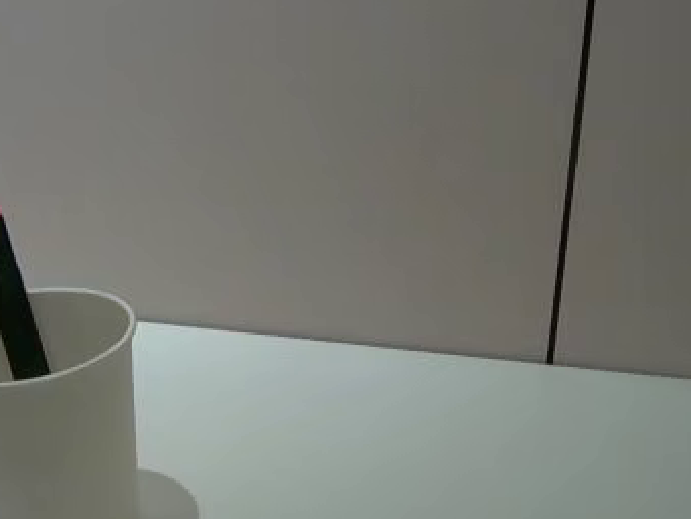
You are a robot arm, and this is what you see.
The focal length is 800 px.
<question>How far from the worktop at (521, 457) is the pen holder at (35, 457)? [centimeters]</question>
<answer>About 25.2 cm apart.</answer>
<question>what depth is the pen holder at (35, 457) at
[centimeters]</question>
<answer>Approximately 30.8 cm.</answer>
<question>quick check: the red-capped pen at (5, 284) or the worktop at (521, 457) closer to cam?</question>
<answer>Going with the red-capped pen.</answer>
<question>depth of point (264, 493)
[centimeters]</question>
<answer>40.4 cm from the camera.</answer>
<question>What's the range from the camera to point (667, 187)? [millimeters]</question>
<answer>456 mm from the camera.</answer>
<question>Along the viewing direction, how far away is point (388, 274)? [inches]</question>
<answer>I'd say 20.7 in.</answer>
